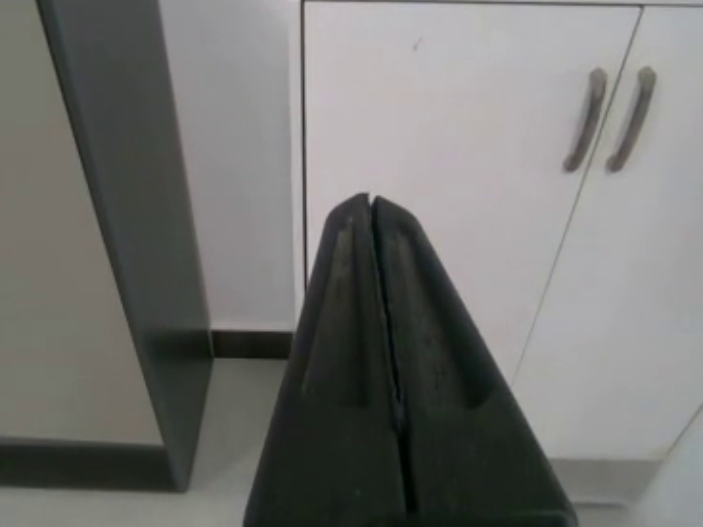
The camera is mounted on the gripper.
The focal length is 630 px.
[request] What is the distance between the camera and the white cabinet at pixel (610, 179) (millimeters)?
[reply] The depth at the white cabinet at pixel (610, 179) is 447 mm.
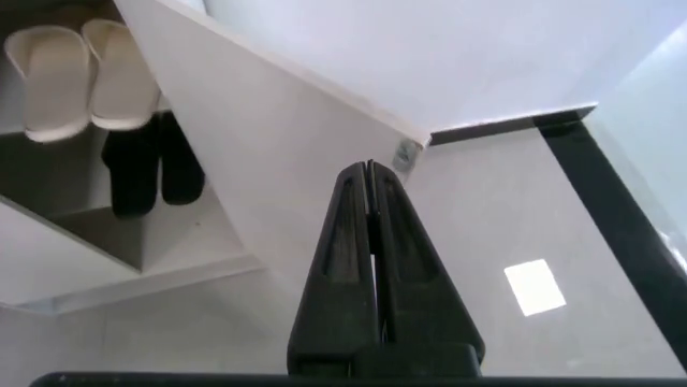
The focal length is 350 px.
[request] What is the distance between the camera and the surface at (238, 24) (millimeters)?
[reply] The depth at the surface at (238, 24) is 645 mm.
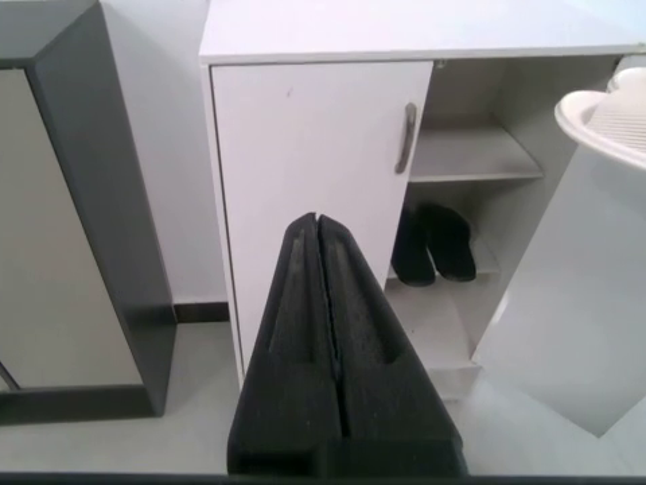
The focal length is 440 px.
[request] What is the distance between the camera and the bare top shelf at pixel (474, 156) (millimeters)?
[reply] The depth at the bare top shelf at pixel (474, 156) is 588 mm.
